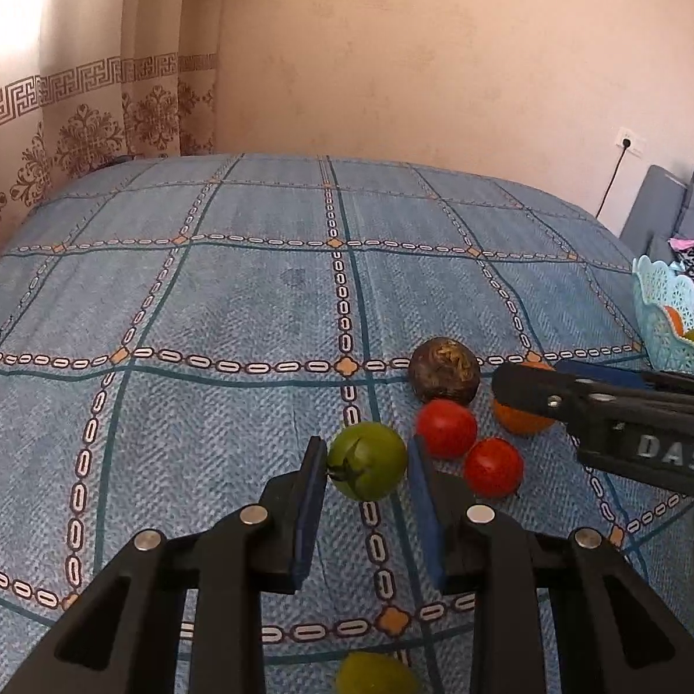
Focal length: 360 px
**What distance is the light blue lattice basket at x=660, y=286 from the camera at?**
Measured from the camera, the light blue lattice basket at x=660, y=286 is 10.5 inches away.

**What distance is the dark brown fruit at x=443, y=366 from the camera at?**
Measured from the camera, the dark brown fruit at x=443, y=366 is 6.9 inches away.

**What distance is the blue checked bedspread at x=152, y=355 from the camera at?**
Measured from the camera, the blue checked bedspread at x=152, y=355 is 6.5 inches away.

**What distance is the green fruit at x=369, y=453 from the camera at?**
Measured from the camera, the green fruit at x=369, y=453 is 4.5 inches away.

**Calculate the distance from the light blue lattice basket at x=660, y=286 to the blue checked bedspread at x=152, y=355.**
Taking depth into account, the light blue lattice basket at x=660, y=286 and the blue checked bedspread at x=152, y=355 are 16.9 inches apart.

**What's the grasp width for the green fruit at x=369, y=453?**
A grasp on the green fruit at x=369, y=453 requires a jaw opening of about 1.0 inches.

